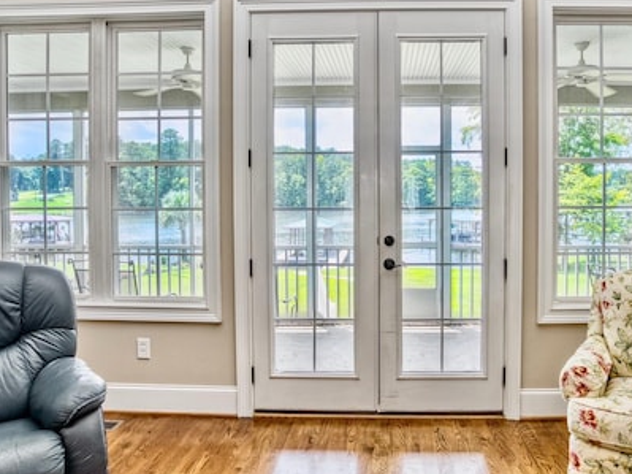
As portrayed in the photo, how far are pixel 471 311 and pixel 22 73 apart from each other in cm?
312

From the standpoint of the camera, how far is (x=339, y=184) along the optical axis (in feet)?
9.32

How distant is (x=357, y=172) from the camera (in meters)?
2.81

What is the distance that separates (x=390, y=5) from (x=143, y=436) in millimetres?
2773

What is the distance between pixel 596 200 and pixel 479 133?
82 centimetres

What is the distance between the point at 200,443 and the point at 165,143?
5.70 feet

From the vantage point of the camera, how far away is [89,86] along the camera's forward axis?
10.3 ft

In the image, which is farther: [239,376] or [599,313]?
[239,376]

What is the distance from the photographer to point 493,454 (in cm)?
241

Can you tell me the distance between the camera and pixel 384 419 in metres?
2.84

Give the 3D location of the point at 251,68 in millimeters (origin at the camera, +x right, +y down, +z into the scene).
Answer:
(-367, -988, 2853)

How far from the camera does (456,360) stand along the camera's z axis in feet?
9.19

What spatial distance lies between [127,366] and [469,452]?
6.75ft

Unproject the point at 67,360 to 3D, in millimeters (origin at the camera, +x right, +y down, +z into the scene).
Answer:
(-1052, 526, 2264)

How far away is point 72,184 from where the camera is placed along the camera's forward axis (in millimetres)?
3218

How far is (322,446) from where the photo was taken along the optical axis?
8.53 ft

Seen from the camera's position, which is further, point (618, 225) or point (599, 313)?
point (618, 225)

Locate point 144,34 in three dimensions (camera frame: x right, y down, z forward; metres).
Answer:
(-1.04, -1.26, 3.08)

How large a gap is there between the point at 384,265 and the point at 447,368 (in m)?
0.71

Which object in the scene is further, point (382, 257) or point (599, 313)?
point (382, 257)

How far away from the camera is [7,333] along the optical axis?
2.31 m
